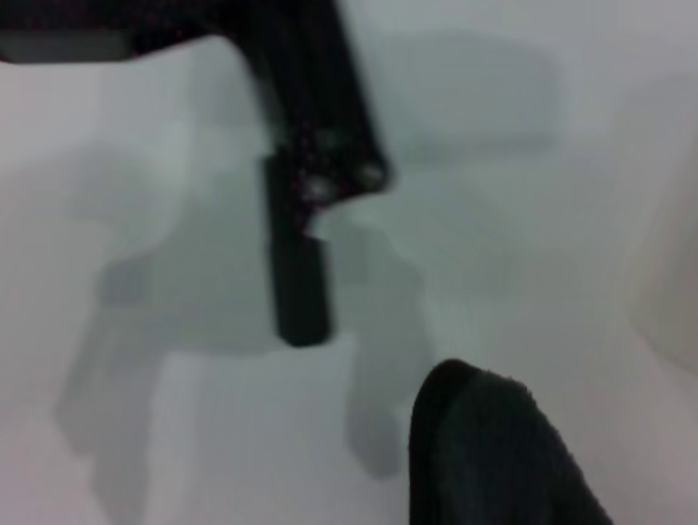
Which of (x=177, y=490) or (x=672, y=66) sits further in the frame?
(x=672, y=66)

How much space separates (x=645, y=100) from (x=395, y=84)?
94 millimetres

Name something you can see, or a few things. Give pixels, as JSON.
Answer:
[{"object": "rag", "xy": [506, 484]}]

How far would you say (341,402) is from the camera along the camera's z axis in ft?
0.732

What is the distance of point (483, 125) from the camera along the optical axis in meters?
0.271

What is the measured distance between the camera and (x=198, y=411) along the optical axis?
217 mm

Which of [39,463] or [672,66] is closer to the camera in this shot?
[39,463]

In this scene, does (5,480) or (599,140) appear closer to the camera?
(5,480)

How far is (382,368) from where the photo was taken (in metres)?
0.229

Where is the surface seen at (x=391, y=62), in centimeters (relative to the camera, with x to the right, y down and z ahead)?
(1.6, -7.3, 27.7)

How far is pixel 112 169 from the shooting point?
0.254 metres

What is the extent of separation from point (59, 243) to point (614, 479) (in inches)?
7.10

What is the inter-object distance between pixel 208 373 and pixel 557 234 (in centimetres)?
12.3

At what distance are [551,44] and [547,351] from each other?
124mm

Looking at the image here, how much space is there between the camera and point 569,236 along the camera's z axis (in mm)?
256

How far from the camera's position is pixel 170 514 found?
20.2 centimetres

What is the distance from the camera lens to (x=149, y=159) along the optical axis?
257mm

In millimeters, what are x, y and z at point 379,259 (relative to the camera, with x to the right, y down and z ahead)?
(10, -1, 245)
